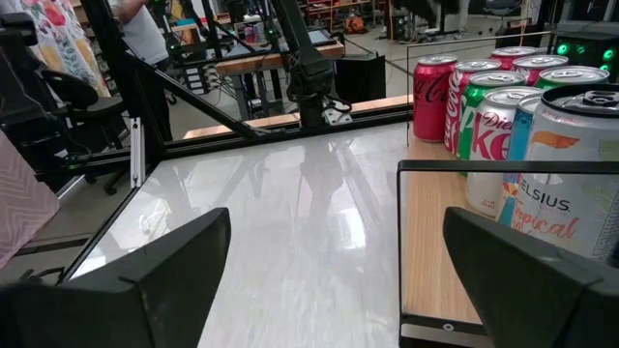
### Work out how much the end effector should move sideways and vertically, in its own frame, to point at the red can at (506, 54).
right by 253 millimeters, up by 59 millimeters

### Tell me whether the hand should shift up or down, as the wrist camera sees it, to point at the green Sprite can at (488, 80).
up

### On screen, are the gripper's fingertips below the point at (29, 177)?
yes

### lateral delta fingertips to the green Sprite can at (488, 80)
right by 184 millimeters

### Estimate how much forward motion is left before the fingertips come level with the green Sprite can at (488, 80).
256 millimeters

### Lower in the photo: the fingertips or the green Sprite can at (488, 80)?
the fingertips

